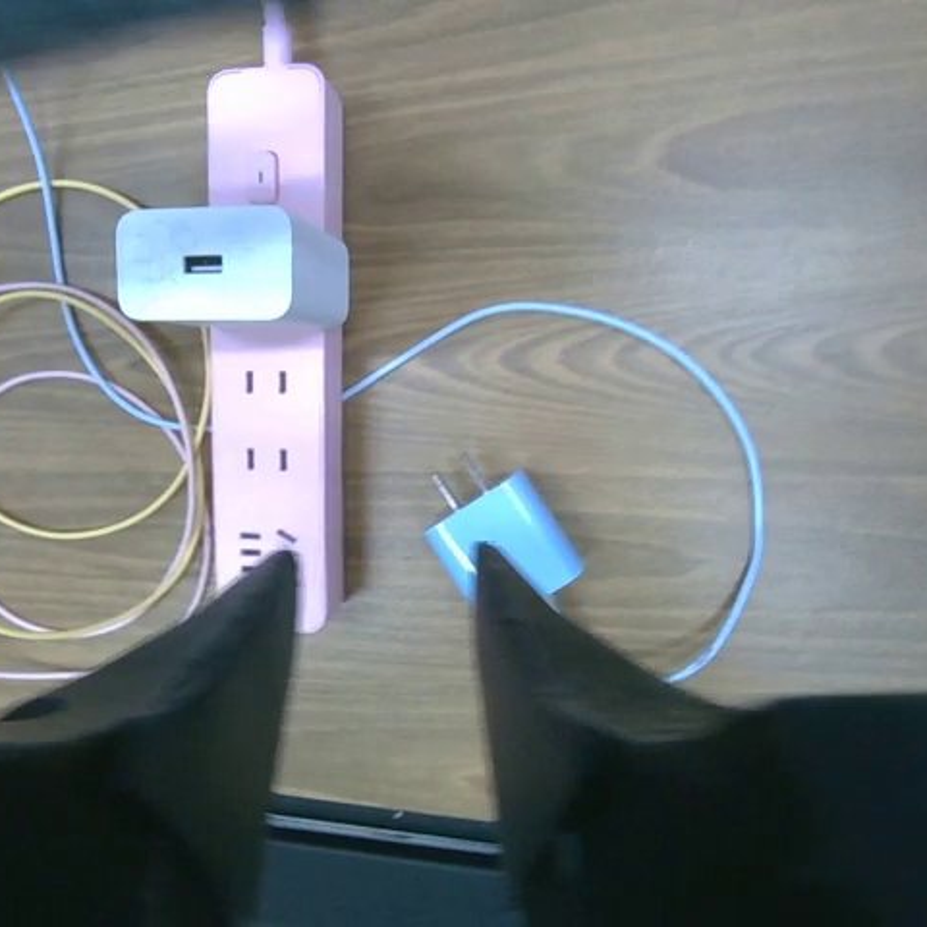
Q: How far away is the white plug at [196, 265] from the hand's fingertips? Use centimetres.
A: It measures 11.6cm.
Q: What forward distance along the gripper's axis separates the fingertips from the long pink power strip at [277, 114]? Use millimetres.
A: Around 181mm forward.
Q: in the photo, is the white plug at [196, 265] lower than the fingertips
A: No.
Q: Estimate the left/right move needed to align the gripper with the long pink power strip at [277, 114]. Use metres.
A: Maybe 0.040m left.
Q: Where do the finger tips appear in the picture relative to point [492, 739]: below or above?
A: The finger tips appear above point [492, 739] in the picture.
